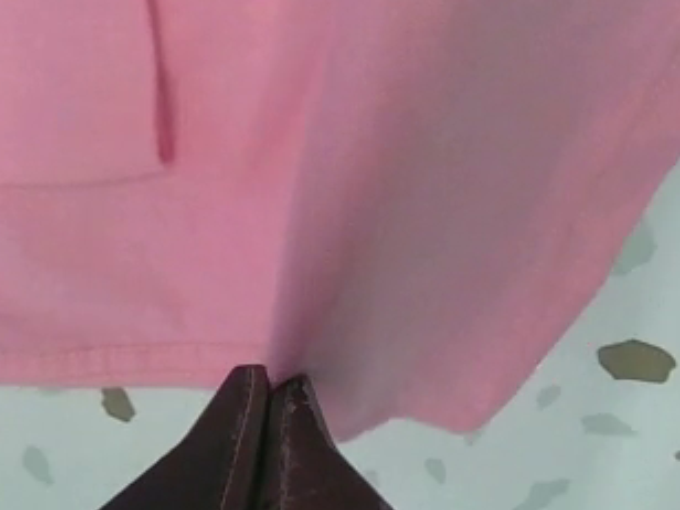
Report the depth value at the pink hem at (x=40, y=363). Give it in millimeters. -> About 241 millimeters from the camera.
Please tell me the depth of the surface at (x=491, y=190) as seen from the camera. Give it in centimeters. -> The camera is 20.6 centimeters from the surface at (x=491, y=190).
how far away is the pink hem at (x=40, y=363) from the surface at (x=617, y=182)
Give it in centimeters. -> Approximately 16.2 centimeters.
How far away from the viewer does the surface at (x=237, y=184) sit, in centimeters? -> 21.9 centimeters from the camera.
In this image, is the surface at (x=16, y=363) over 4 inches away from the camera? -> yes
